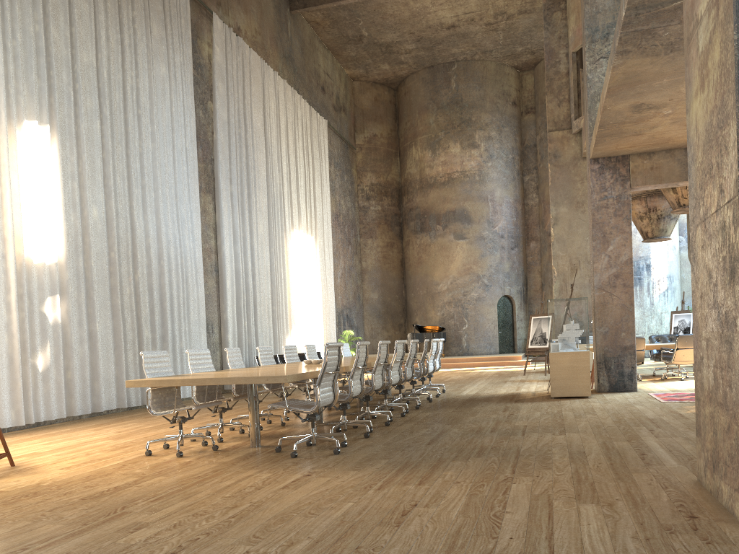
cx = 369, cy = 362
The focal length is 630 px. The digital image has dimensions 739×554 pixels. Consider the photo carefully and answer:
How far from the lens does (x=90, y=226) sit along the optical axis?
1019cm

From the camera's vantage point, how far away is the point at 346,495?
4.20m

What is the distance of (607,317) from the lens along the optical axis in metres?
10.4

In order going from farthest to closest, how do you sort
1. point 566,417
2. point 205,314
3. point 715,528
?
1. point 205,314
2. point 566,417
3. point 715,528

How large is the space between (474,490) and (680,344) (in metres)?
9.50

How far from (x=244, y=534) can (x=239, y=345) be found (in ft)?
39.3

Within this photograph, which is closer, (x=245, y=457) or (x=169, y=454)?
(x=245, y=457)

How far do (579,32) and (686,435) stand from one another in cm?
1410

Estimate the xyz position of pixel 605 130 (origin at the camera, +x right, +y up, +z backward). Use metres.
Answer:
(3.34, 3.29, -8.96)

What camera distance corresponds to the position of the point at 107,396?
10.5 meters

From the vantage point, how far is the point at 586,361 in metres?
9.69

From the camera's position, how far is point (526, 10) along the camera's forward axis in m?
20.6

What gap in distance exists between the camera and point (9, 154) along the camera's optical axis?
8.80 meters

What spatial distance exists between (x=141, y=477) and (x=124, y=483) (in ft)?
0.76

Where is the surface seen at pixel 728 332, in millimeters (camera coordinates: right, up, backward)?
(1876, 156, -3314)

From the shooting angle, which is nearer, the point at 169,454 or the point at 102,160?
the point at 169,454

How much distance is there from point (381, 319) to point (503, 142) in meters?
8.34

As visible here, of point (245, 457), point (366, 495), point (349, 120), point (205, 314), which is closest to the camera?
point (366, 495)

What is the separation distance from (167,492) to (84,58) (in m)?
8.81

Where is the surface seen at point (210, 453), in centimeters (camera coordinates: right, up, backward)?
(-155, -88, -618)

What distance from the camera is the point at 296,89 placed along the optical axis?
19.6 meters

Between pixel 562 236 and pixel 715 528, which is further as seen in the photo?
pixel 562 236

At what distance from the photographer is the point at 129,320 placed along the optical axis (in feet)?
36.5
